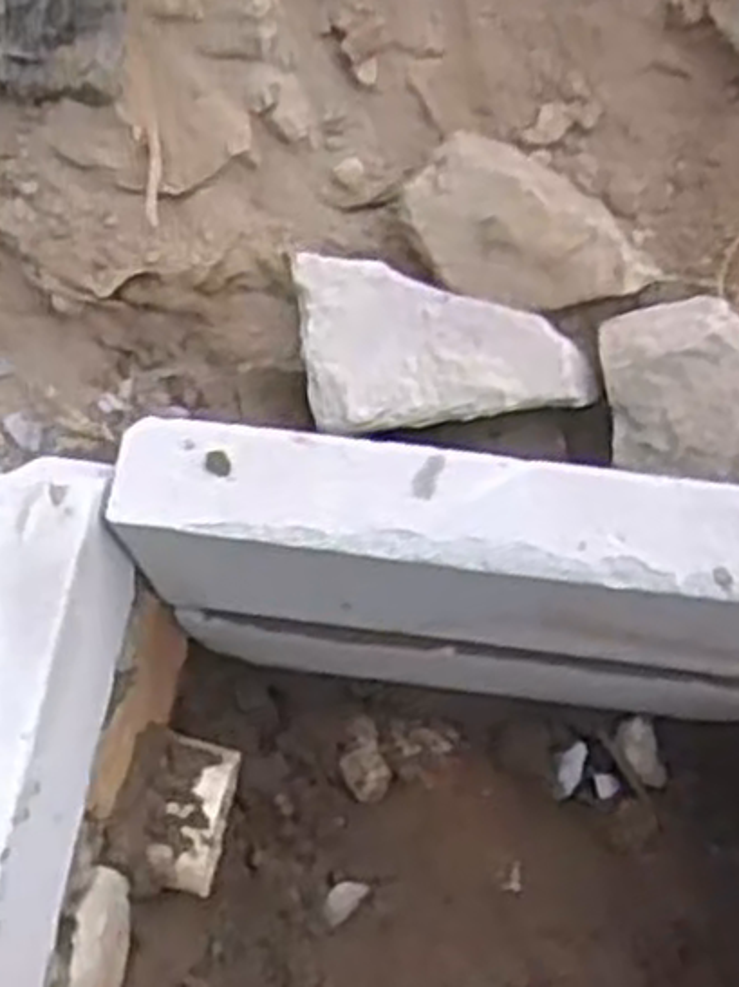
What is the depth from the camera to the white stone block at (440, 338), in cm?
96.2
